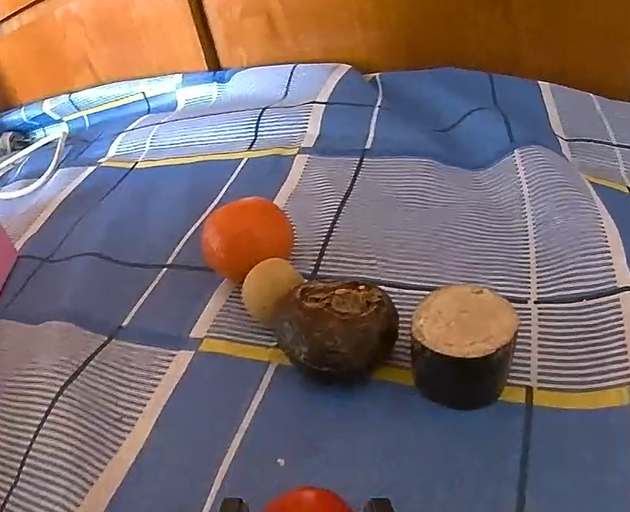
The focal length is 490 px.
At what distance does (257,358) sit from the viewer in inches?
7.07

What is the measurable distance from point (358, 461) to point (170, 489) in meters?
0.061

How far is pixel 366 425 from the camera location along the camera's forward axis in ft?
0.488

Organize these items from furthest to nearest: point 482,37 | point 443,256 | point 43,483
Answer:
1. point 482,37
2. point 443,256
3. point 43,483

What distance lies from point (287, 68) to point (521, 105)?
0.623 ft

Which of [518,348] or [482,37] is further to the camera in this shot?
[482,37]

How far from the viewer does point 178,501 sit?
133 millimetres

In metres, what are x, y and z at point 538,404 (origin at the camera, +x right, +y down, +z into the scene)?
(0.075, 0.046, 0.145)

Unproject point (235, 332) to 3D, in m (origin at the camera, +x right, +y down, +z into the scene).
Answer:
(-0.032, 0.030, 0.193)

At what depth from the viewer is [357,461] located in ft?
0.453

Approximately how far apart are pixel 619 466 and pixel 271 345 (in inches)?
5.19

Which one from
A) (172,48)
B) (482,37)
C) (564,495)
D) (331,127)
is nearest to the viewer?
(564,495)

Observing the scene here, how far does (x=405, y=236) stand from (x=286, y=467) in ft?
0.411

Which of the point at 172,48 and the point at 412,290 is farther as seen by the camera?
the point at 172,48

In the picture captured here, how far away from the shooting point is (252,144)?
32.3 cm

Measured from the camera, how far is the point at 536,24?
344mm

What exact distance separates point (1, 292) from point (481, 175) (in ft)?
0.933

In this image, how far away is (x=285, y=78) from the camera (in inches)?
15.09

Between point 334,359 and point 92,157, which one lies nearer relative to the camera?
point 334,359

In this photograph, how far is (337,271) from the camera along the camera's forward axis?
21.4 cm

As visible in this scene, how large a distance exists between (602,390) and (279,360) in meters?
0.117

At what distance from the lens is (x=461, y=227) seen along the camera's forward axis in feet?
0.742

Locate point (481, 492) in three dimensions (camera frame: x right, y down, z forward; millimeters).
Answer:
(49, 66, 123)
